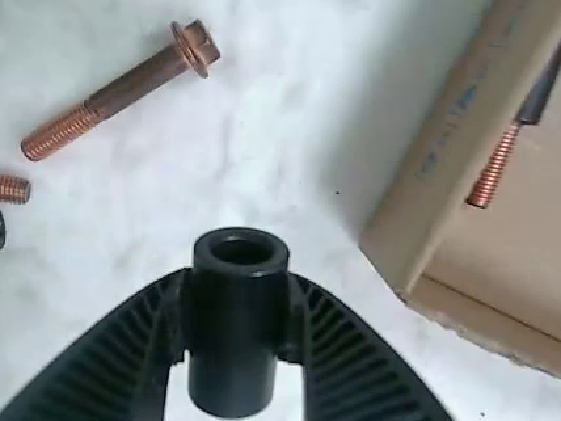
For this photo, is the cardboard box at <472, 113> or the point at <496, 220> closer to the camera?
The cardboard box at <472, 113>.
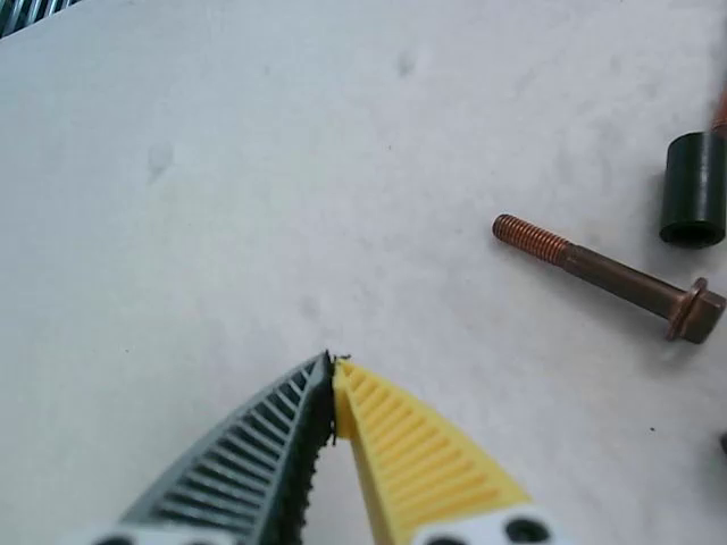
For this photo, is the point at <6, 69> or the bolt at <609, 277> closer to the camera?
The bolt at <609, 277>.
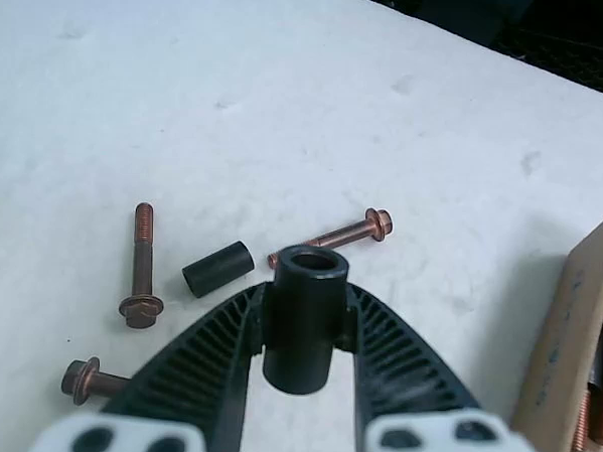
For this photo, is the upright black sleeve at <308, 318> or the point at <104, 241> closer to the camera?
The upright black sleeve at <308, 318>.
